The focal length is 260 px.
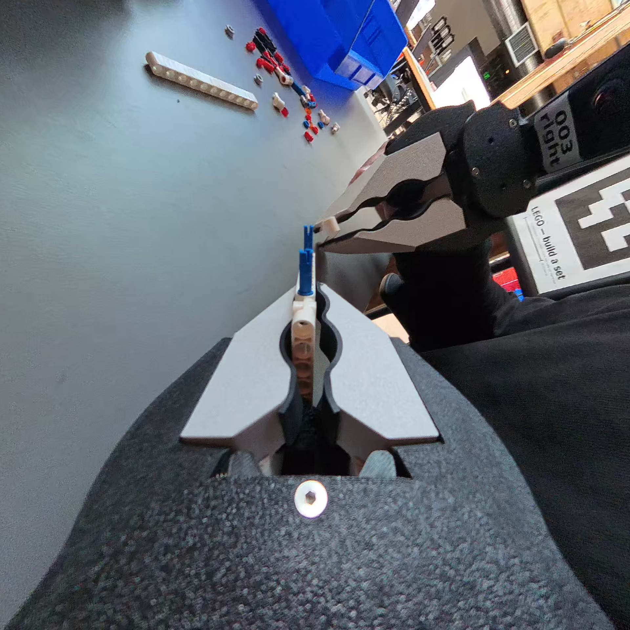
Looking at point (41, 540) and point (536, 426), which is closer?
point (41, 540)

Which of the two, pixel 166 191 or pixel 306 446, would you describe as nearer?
pixel 306 446

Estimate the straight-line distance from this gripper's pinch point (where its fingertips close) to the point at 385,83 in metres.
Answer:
3.278

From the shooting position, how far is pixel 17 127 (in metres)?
0.101

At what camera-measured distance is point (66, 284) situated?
9.6 cm

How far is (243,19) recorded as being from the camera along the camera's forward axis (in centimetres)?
26.6

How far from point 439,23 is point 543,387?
273.78 inches

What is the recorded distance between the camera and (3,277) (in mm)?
85

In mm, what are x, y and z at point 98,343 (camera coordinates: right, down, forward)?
(-79, 10, 96)

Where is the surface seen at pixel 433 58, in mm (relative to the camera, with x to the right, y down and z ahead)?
(2034, -4403, 4533)

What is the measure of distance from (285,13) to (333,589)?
0.506 m

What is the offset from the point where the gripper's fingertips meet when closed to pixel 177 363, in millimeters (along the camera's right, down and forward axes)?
(-59, 35, -40)

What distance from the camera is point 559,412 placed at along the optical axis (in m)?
0.198

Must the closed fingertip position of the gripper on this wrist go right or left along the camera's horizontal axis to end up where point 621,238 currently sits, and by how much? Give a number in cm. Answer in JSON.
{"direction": "right", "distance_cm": 50.1}

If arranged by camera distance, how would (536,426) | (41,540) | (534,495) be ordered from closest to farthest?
(41,540) < (534,495) < (536,426)

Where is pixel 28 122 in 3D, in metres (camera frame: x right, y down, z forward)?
(-0.113, -0.076, 0.104)

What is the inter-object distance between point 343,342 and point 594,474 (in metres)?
0.201

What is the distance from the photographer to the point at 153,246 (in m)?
0.123

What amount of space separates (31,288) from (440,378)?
0.136m

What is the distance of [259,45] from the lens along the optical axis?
0.869 ft

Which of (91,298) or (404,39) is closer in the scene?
(91,298)

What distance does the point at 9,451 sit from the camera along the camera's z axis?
0.074 meters

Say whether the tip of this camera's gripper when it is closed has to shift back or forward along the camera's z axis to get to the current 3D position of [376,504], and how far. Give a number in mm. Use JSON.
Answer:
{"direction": "back", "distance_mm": 104}

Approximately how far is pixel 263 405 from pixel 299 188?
211mm

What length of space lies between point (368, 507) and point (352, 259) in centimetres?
23.0

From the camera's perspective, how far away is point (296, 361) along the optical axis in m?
0.100

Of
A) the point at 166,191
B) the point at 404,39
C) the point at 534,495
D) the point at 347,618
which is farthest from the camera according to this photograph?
the point at 404,39
